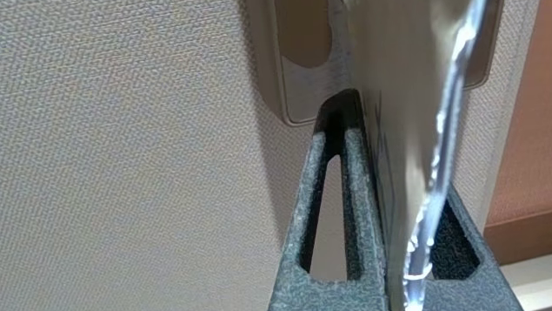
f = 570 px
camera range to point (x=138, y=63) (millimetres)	178
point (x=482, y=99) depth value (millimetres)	221
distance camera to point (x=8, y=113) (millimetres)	181
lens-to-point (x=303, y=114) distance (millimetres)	190
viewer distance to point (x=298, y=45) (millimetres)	169
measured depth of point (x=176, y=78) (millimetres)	185
